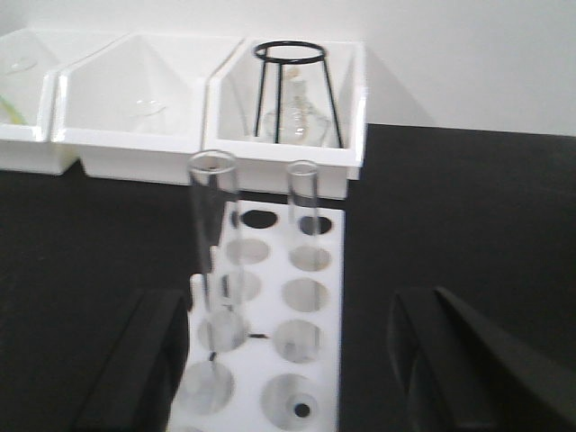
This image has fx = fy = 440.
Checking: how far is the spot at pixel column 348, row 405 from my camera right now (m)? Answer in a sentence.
The distance between the lens and the spot at pixel column 348, row 405 is 0.276 m.
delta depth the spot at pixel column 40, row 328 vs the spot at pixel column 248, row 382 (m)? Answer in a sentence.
The spot at pixel column 40, row 328 is more remote from the camera than the spot at pixel column 248, row 382 by 0.143 m.
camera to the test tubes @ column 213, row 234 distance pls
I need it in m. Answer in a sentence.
The z-distance from the camera to the test tubes @ column 213, row 234 is 0.171 m.
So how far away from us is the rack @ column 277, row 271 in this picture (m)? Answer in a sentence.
The distance between the lens and the rack @ column 277, row 271 is 0.236 m.
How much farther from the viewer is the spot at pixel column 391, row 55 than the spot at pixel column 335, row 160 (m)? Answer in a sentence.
Along the viewing axis, the spot at pixel column 391, row 55 lies beyond the spot at pixel column 335, row 160 by 0.168 m.
